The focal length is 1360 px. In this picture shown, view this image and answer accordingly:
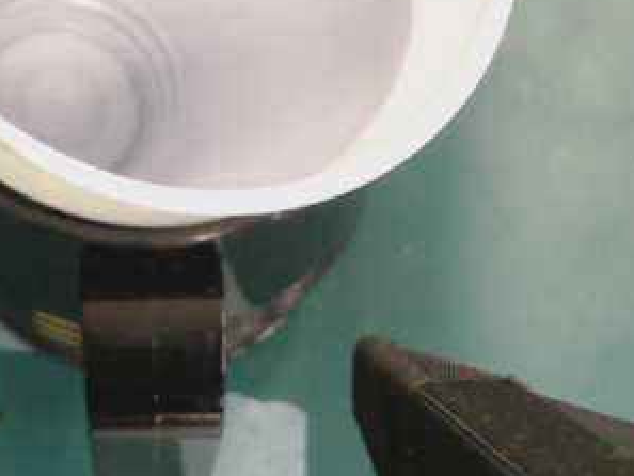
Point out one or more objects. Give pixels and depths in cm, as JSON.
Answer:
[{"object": "glossy black round cup holder", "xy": [159, 299], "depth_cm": 16.1}]

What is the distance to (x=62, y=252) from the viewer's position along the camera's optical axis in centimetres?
16.7

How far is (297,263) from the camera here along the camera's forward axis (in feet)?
0.63

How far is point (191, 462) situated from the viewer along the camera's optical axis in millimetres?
174

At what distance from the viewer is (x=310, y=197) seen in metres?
0.14

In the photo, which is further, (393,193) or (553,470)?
(393,193)

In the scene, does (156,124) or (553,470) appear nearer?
(553,470)

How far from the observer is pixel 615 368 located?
0.23 metres

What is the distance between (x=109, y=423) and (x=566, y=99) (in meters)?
0.12

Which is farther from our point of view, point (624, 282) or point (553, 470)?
point (624, 282)

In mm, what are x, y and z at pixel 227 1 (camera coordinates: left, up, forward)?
(13, 35, 203)

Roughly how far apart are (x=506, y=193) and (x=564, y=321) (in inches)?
0.99

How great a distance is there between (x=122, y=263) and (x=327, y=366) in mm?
70

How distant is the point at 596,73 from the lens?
255mm

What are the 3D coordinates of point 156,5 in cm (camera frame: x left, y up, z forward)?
(2.5, 3.6, 21.0)

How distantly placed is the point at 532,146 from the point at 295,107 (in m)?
0.07

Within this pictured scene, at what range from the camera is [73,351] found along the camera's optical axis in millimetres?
204

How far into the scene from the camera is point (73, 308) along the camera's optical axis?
0.18 meters
